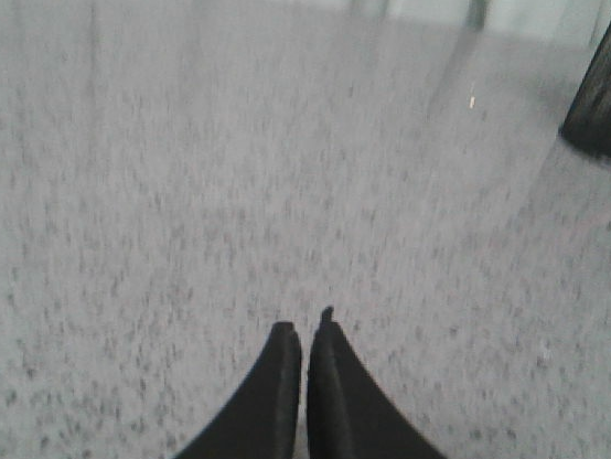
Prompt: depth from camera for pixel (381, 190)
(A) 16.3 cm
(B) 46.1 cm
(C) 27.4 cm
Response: C

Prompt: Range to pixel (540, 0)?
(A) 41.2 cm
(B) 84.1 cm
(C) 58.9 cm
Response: C

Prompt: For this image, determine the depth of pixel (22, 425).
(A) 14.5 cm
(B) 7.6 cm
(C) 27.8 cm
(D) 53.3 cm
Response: A

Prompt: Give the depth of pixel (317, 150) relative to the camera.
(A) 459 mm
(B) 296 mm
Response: B

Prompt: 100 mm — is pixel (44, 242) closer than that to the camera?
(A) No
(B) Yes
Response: A

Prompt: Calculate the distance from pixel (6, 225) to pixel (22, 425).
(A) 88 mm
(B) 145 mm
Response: A

